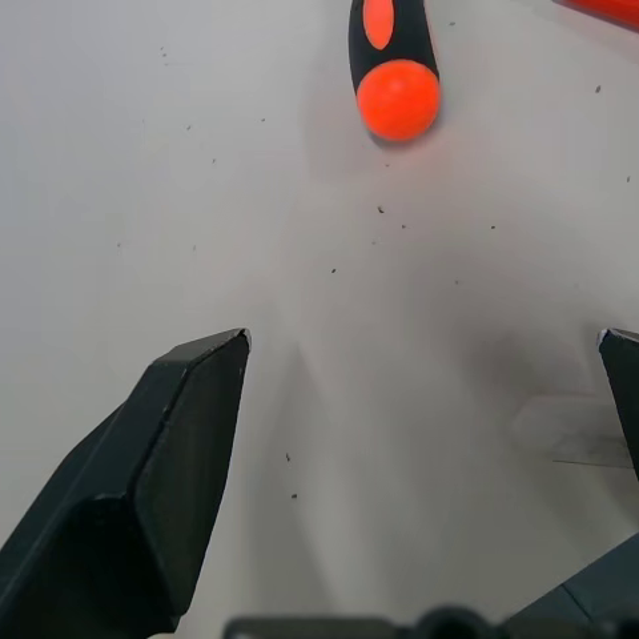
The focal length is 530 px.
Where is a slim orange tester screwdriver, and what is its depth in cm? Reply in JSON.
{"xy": [392, 59], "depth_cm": 13.8}
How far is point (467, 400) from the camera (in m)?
0.11
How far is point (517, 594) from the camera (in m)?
0.10
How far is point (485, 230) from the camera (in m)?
0.12
